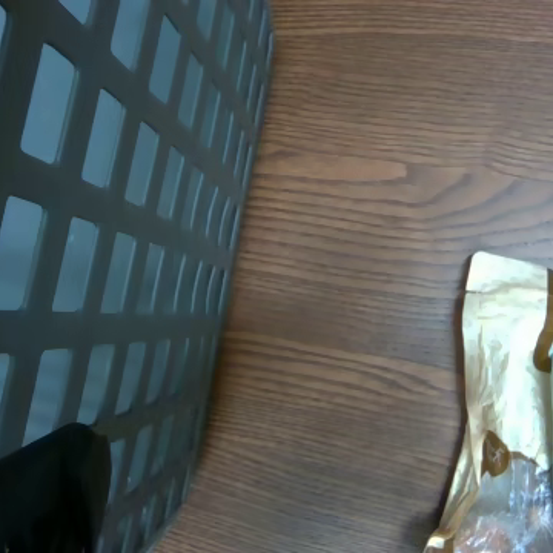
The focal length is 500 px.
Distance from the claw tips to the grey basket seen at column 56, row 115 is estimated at 10 centimeters.
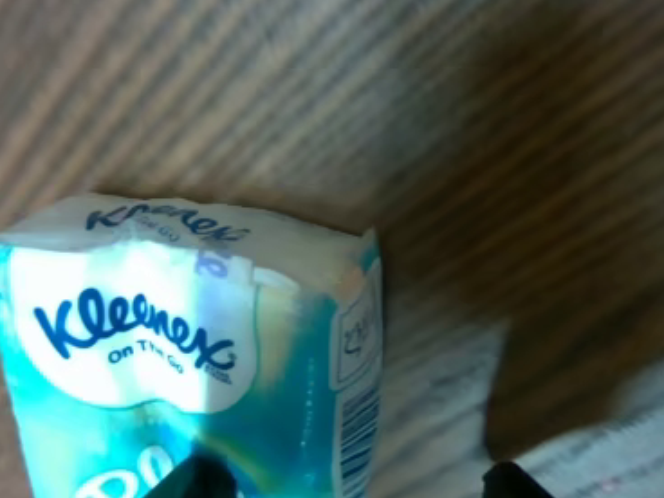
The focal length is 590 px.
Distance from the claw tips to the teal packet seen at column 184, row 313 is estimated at 4 centimeters.
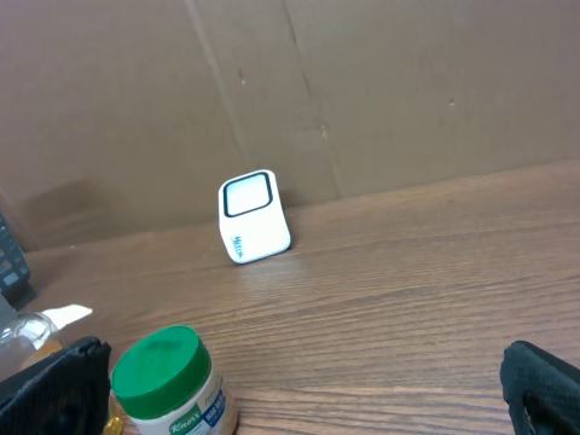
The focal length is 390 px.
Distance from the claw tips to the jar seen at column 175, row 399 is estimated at 21 centimeters.
